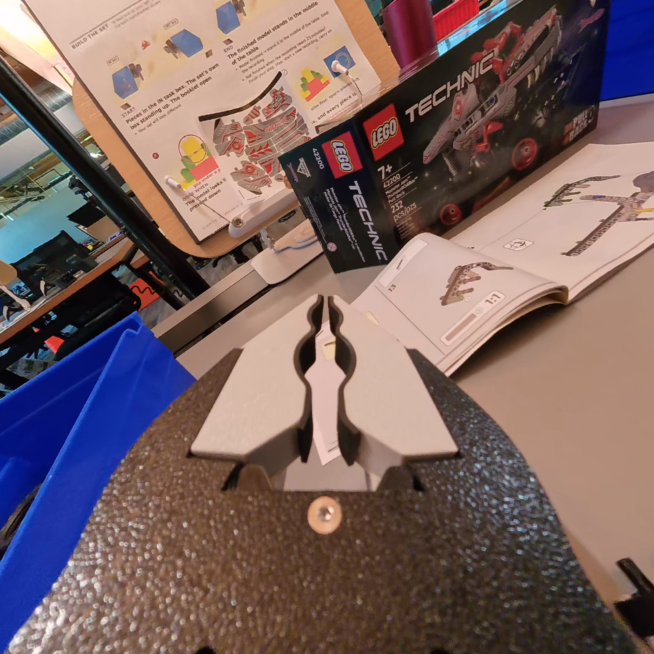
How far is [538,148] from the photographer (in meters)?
0.287

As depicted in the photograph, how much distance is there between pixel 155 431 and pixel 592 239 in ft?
0.937

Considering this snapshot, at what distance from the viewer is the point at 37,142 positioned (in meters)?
4.661

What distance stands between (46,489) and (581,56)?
1.643 ft

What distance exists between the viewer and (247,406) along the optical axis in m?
0.075

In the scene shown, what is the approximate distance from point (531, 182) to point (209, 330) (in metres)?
0.440

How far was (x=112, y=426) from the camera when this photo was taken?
0.167 m

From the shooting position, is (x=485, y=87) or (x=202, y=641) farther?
(x=485, y=87)

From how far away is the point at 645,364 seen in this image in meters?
0.138

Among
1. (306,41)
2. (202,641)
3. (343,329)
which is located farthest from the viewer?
(306,41)

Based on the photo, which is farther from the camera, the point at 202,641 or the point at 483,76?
the point at 483,76

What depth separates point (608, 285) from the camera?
0.174m

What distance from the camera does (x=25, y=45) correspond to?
3431mm

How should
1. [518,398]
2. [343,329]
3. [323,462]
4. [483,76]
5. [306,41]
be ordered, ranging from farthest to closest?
[306,41], [483,76], [323,462], [518,398], [343,329]

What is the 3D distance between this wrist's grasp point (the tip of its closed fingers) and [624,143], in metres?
0.340

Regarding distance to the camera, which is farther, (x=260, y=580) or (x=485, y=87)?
(x=485, y=87)

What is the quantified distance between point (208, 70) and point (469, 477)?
0.429 metres

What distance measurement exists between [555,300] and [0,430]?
482 millimetres

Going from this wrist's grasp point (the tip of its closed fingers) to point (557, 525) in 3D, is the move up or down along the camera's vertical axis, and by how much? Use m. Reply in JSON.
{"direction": "down", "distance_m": 0.052}

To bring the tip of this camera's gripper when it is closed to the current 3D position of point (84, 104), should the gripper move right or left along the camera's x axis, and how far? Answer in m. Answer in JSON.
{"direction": "left", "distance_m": 0.259}

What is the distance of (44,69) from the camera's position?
12.544 feet

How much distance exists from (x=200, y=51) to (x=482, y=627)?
0.459 m

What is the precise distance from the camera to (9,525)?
23.2 cm

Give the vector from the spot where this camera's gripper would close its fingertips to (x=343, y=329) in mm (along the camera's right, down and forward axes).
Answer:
(7, 15, -45)

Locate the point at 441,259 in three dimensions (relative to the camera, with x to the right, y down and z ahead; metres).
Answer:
(0.094, -0.055, 0.224)

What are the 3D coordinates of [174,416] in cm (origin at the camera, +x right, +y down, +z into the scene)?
(-4.0, 2.4, 7.2)

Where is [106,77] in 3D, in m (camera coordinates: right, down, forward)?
(-0.234, -0.265, 0.291)
